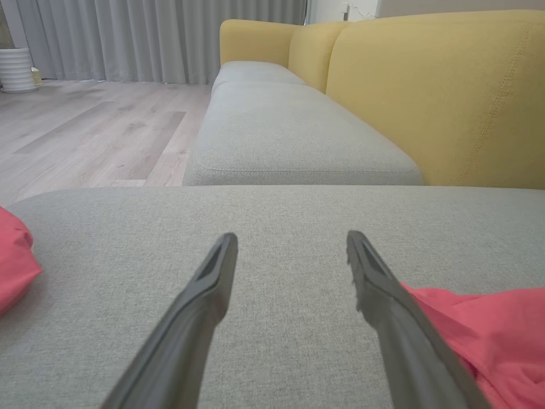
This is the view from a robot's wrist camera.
Query: How far is the yellow backrest seen at (466, 96) from where the picture was taken? Tell me briefly.
Result: Roughly 0.577 m.
Query: How far is the point at (351, 105) from where the picture was taken? Tell me briefly.
Result: Roughly 1.185 m.
Query: How far is the point at (47, 107) from where the picture was taken? Tell me briefly.
Result: Roughly 2.253 m.
Query: How far is the point at (447, 305) from where the picture was taken? Tell me briefly.
Result: Roughly 0.199 m.
Query: How far is the point at (151, 237) from where the picture was taken? Tell me briefly.
Result: Roughly 0.306 m.
Query: How far is the point at (541, 329) from where the picture was taken? Tell me briefly.
Result: Roughly 0.173 m.
Query: The point at (305, 36) is less than 3 m from camera, true?
Result: yes
